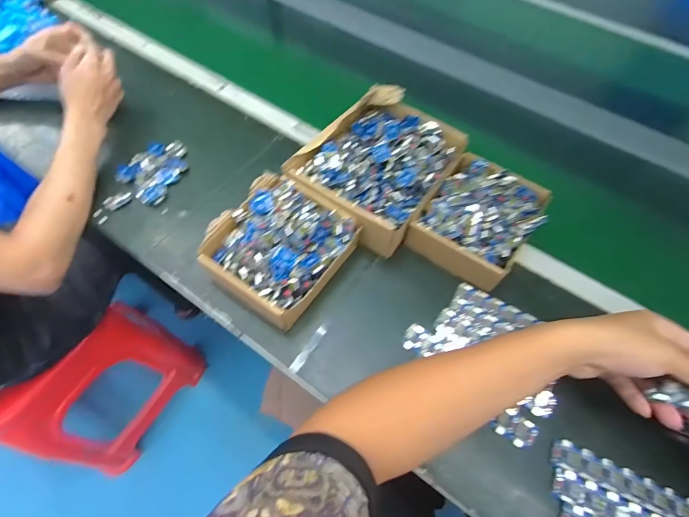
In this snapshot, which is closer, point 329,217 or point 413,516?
point 329,217

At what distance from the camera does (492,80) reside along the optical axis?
3.827 ft

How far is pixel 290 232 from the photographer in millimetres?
434

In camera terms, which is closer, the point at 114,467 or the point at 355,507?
the point at 355,507

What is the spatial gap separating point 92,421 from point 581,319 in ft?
3.990

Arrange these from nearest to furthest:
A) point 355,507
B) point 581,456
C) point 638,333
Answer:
point 355,507, point 638,333, point 581,456

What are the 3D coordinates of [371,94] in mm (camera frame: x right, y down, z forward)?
(41, -248, 546)

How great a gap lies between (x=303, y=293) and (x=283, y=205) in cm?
12.0

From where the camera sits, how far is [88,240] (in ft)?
2.211

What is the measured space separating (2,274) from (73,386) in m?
0.457

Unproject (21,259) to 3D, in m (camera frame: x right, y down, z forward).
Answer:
(-0.408, 0.001, 0.447)

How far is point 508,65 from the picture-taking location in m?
1.116

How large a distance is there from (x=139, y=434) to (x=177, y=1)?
2153 mm

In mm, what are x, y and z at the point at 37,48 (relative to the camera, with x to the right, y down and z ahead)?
(-496, -340, 577)

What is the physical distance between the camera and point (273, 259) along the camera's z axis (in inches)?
16.54

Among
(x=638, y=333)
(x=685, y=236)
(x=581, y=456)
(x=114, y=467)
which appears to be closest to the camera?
(x=638, y=333)

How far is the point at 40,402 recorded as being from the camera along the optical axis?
724 millimetres

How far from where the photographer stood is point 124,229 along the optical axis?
524 millimetres

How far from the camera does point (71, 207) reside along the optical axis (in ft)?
1.606

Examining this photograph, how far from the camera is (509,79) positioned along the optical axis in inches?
42.38

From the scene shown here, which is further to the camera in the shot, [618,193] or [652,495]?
[618,193]

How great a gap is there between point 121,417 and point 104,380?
0.449 feet

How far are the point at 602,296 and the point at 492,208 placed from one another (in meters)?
0.198
